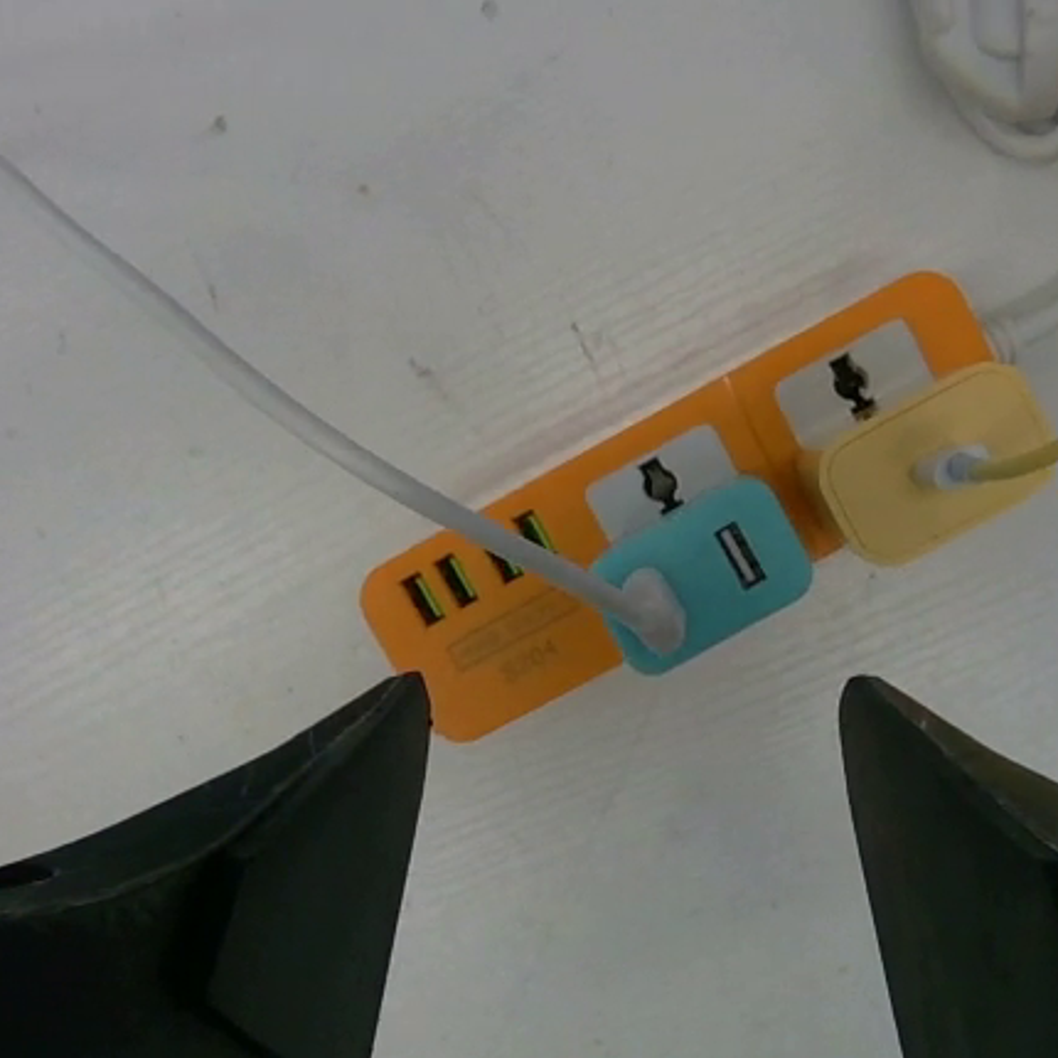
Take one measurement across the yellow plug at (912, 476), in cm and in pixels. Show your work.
Actual size ≈ 4.4 cm
Edge pixels: (827, 522), (1040, 409)
Size in pixels = √((1040 - 827)² + (522 - 409)²) = 241 px
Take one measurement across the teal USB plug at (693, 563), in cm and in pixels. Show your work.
Actual size ≈ 2.5 cm
Edge pixels: (667, 516), (732, 634)
Size in pixels = √((732 - 667)² + (634 - 516)²) = 135 px
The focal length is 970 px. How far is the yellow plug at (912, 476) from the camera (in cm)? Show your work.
Depth = focal length × actual size / size in pixels = 970 × 4.4 / 241 = 17.7 cm
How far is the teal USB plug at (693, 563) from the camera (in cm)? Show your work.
Depth = focal length × actual size / size in pixels = 970 × 2.5 / 135 = 18.0 cm
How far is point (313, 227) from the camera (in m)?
0.248
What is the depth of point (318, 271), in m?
0.250
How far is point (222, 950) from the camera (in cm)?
7.8
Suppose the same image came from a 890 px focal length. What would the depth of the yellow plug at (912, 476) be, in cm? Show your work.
Depth = focal length × actual size / size in pixels = 890 × 4.4 / 241 = 16.2 cm
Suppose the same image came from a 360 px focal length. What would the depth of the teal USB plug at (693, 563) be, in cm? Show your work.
Depth = focal length × actual size / size in pixels = 360 × 2.5 / 135 = 6.7 cm
